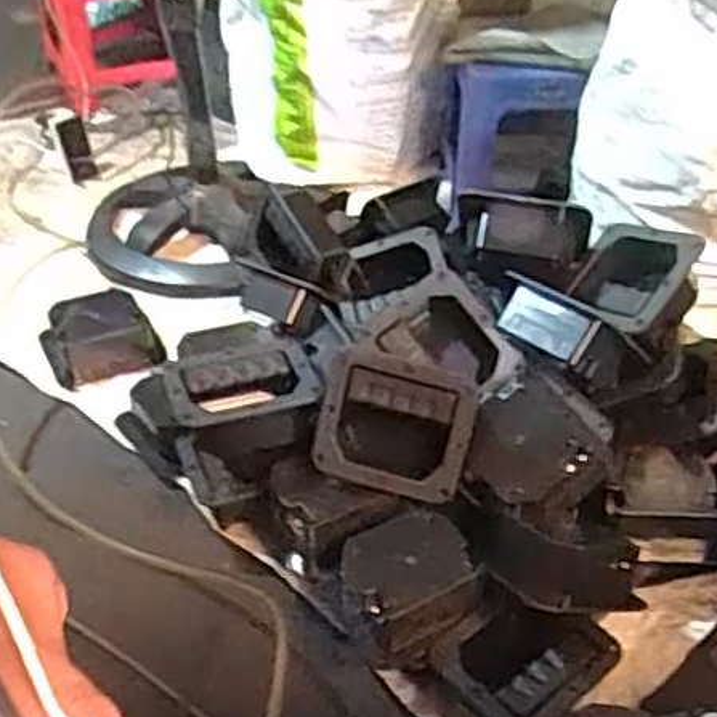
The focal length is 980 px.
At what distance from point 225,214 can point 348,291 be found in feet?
1.119

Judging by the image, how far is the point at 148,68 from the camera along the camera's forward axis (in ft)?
6.811

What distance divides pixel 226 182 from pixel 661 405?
856 millimetres

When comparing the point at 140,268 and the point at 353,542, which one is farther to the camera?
the point at 140,268

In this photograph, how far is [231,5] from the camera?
171.1 cm

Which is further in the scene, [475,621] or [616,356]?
[616,356]

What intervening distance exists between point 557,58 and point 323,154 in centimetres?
44.2

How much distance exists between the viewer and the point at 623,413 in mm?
1054

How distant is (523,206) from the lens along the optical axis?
107.4cm

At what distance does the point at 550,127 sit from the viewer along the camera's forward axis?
156.4cm

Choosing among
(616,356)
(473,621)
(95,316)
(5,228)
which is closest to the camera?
(473,621)

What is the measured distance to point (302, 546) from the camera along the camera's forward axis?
98.2 centimetres

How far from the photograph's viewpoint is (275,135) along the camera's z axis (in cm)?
174.3

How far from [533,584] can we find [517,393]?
7.85 inches

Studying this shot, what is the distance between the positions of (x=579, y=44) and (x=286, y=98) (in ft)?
1.612

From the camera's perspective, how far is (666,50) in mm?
1159

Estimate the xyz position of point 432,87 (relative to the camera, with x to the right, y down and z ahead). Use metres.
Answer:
(0.126, -0.433, 1.639)

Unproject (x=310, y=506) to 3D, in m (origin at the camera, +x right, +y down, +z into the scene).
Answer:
(-0.045, 0.148, 0.975)

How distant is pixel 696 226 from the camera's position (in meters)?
1.106

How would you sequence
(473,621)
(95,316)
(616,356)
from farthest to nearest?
(95,316) > (616,356) > (473,621)

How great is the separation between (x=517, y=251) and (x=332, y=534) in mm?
376

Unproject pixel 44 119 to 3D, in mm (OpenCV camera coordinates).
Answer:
(-562, -426, 1926)

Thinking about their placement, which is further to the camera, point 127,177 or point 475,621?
point 127,177
